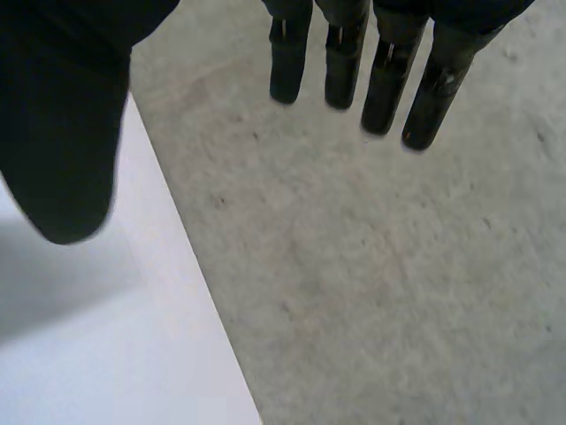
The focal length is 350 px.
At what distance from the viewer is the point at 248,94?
1.872 ft

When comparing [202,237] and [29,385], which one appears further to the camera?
[202,237]

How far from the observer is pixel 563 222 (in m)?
0.51

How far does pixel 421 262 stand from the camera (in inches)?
21.20

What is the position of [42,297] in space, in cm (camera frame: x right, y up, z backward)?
(-19.8, -7.3, -28.8)

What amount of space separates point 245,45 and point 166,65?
13.8cm

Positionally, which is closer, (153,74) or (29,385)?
(29,385)

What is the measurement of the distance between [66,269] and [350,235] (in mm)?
387

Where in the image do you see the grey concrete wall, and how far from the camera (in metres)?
[398,266], 0.543 metres

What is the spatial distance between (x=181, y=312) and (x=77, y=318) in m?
0.17

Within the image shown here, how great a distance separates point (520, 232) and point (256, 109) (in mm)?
450

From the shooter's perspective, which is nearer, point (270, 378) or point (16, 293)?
point (16, 293)

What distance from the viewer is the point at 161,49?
58.8 centimetres

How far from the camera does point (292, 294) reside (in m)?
0.56

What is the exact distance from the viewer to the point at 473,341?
1.734 ft

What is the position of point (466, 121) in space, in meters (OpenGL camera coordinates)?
(0.285, 0.134, -0.529)

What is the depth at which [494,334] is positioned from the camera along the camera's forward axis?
525 millimetres

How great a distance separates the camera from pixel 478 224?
1.731 ft
